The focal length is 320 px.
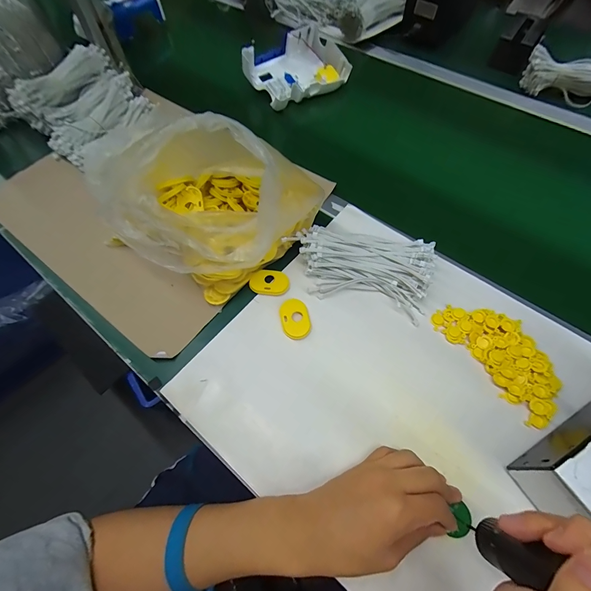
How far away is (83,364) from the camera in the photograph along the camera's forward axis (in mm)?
1150

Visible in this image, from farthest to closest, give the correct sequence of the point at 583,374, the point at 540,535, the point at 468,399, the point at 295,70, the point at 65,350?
the point at 65,350
the point at 295,70
the point at 583,374
the point at 468,399
the point at 540,535

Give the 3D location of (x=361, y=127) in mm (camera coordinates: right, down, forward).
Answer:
(152, -388, 744)

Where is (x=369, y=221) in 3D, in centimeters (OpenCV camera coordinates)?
(11.8, -11.8, 51.1)

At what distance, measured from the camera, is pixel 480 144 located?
793 mm

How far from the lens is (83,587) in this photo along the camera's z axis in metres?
0.280

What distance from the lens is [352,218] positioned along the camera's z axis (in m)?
0.506

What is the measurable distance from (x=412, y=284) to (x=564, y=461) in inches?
8.89

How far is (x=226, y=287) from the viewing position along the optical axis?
0.430 m

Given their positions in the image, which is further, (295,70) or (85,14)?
(295,70)

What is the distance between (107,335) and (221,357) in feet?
0.500

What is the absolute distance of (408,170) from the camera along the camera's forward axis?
2.700 feet

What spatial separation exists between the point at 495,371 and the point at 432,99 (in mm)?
679

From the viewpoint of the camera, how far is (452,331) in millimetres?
403

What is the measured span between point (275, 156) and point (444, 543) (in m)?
0.405

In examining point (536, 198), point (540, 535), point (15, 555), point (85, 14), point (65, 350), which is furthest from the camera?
point (65, 350)

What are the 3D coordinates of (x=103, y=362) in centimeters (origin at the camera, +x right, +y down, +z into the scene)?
(-71.5, 25.0, 119.6)

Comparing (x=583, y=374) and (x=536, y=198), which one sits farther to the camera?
(x=536, y=198)

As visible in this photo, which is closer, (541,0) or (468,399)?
(468,399)

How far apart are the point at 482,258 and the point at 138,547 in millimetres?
947

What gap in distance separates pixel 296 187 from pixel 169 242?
0.162 metres

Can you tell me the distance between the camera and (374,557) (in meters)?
0.260

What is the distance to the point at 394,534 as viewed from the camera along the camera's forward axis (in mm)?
258
